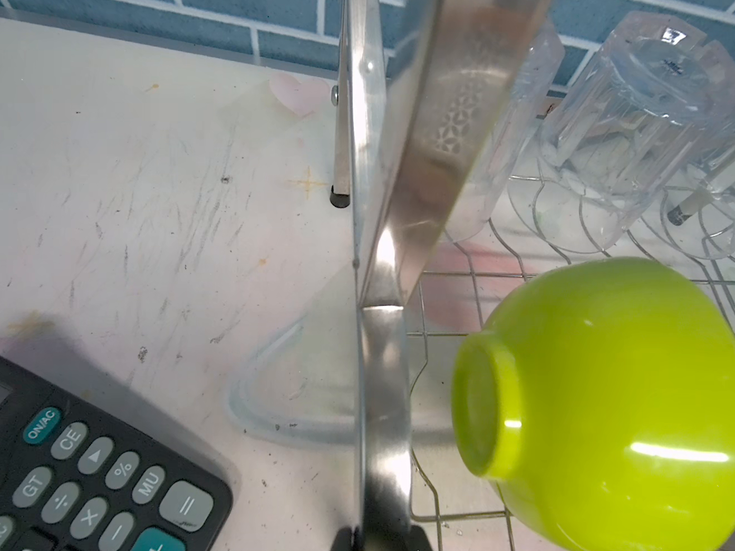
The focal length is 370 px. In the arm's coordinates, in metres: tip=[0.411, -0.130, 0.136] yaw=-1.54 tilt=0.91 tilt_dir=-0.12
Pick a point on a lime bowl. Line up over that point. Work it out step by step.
Lime bowl: pixel (610, 412)
Going straight down, the gripper lands at: (375, 544)
Offset right in the image ≈ 0.054 m
Offset up in the image ≈ 0.026 m
Image right, in the arm's axes = (cos(yaw), sin(yaw)) = (cos(-1.54), sin(-1.54)) = (0.031, -1.000)
Image up, in the arm's axes = (-sin(yaw), cos(yaw)) = (1.000, 0.031)
Move = offset right · image right + offset up · image up = 0.054 · (0.031, -1.000) + 0.026 · (1.000, 0.031) = (0.028, -0.053) m
Goal = tip + move = (0.411, -0.130) + (0.028, -0.053) = (0.439, -0.183) m
Length of the move = √(0.028² + (-0.053)²) = 0.060 m
Lined up before the move (within 0.02 m)? 0.060 ≥ 0.02, so no
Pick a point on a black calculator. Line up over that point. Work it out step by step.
Black calculator: pixel (2, 499)
Going straight down, the gripper lands at: (375, 544)
Offset right in the image ≈ -0.150 m
Offset up in the image ≈ 0.015 m
Image right, in the arm's axes = (cos(yaw), sin(yaw)) = (cos(-1.54), sin(-1.54)) = (0.031, -1.000)
Image up, in the arm's axes = (-sin(yaw), cos(yaw)) = (1.000, 0.031)
Move = offset right · image right + offset up · image up = -0.150 · (0.031, -1.000) + 0.015 · (1.000, 0.031) = (0.010, 0.150) m
Goal = tip + move = (0.411, -0.130) + (0.010, 0.150) = (0.421, 0.020) m
Length of the move = √(0.010² + 0.150²) = 0.150 m
Lined up before the move (within 0.02 m)? 0.150 ≥ 0.02, so no
